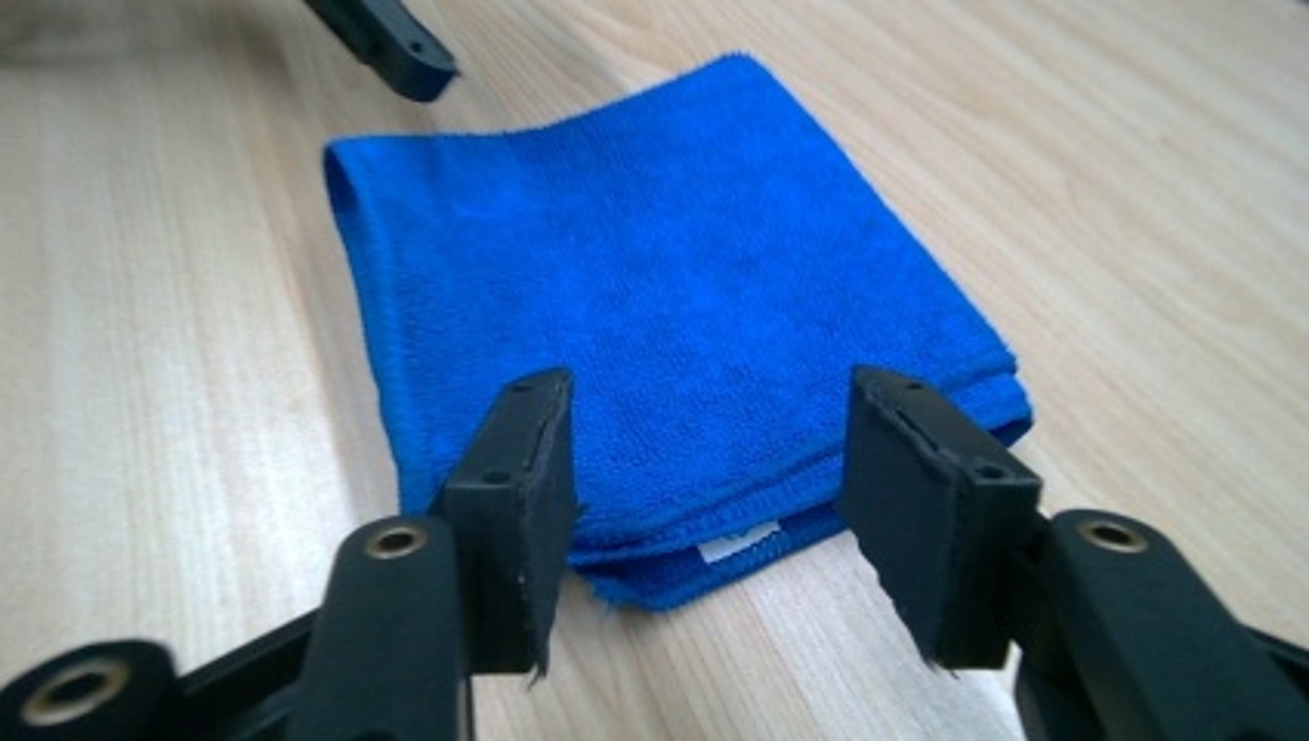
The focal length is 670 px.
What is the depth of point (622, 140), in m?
0.231
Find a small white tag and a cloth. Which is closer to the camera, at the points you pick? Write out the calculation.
Small white tag: at (736, 541), depth ≈ 16.2 cm
Cloth: at (649, 279), depth ≈ 20.1 cm
Comparison: 16.2 < 20.1
Answer: small white tag
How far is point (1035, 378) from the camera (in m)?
0.202
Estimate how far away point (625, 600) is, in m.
0.152
